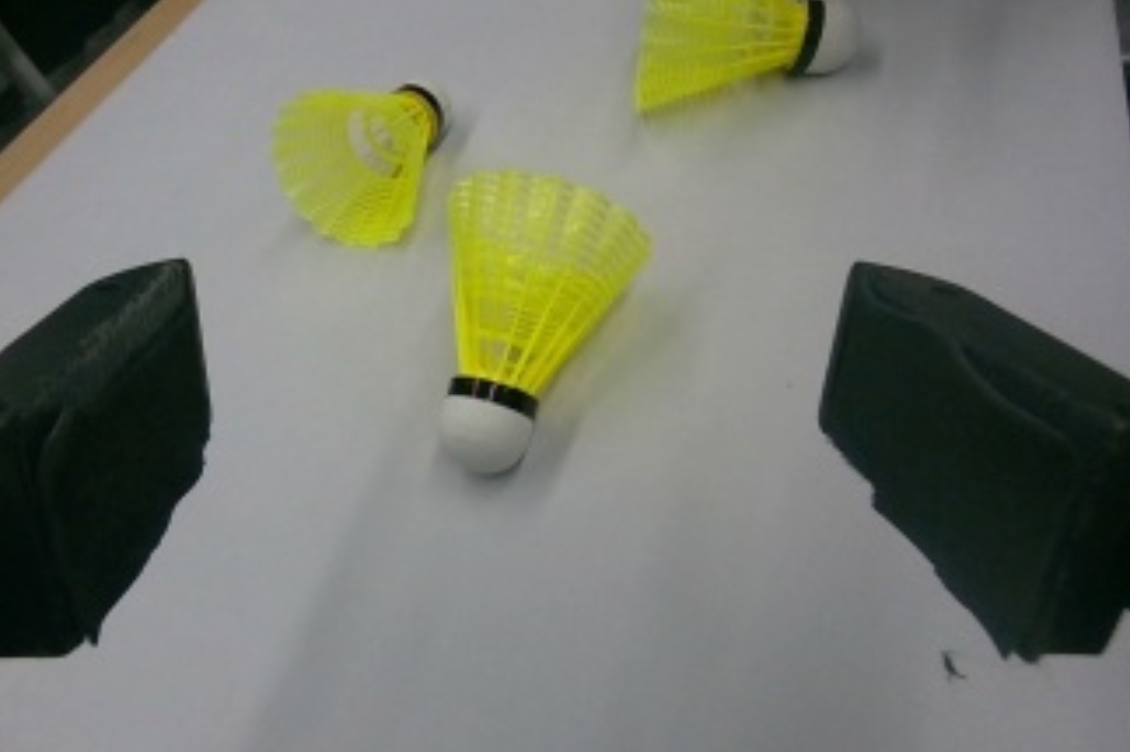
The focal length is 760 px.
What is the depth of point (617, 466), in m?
0.216
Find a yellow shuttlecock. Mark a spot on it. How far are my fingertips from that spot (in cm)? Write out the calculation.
Where the fingertips would meet: pixel (533, 346), depth: about 11.2 cm
Yellow shuttlecock: pixel (729, 29), depth: about 27.8 cm
Forward = object depth - fingertip depth = 27.8 - 11.2 = 16.6 cm
Right of the fingertips: about 8.7 cm
Down from the fingertips: about -11.4 cm
Total distance = sqrt(forward^2 + right^2 + down^2) = sqrt(16.6^2 + 8.7^2 + (-11.4)^2) = 21.9 cm
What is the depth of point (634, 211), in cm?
27.9
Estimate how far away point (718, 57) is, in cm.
28.6
